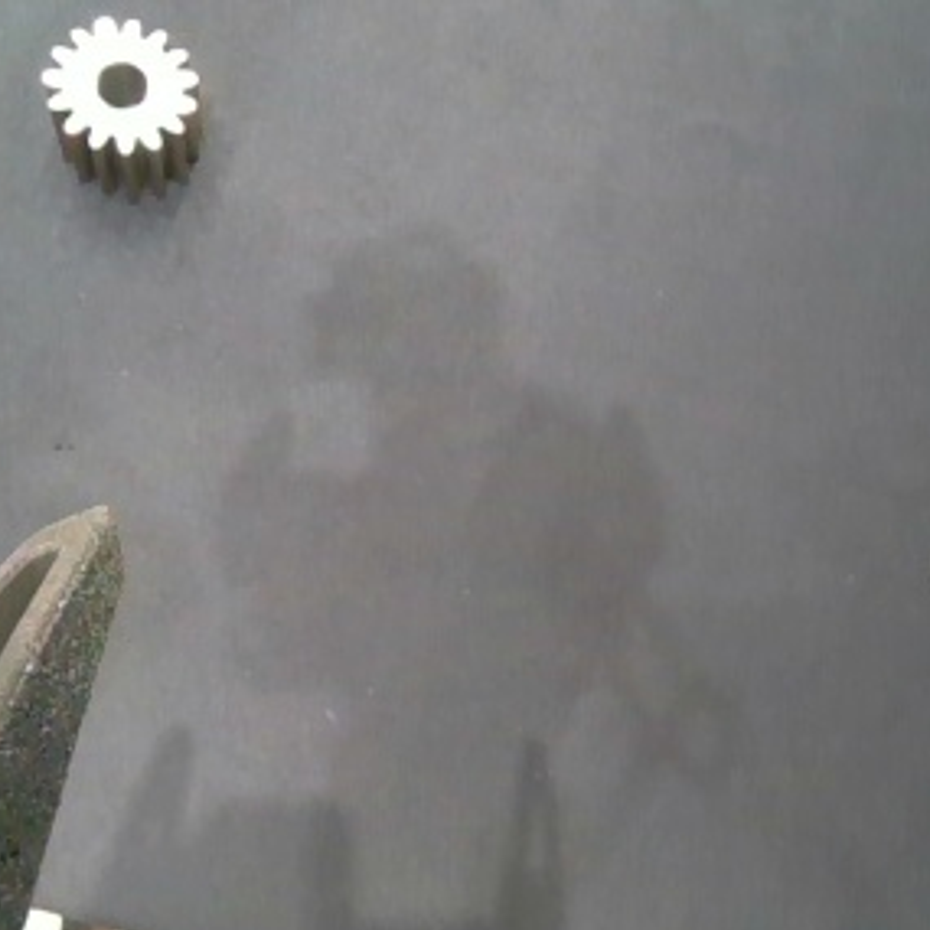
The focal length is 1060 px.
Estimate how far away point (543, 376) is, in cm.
33.6
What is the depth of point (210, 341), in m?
0.319
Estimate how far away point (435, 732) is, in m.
0.314
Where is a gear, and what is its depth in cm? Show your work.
Pixel: (125, 86)
Edge pixels: (58, 127), (196, 87)
Apparent size = √((196 - 58)² + (127 - 87)²) = 144 px
Real size ≈ 4.0 cm
Distance from the camera = focal length · real size / apparent size = 1060 · 4.0 / 144 = 29.4 cm
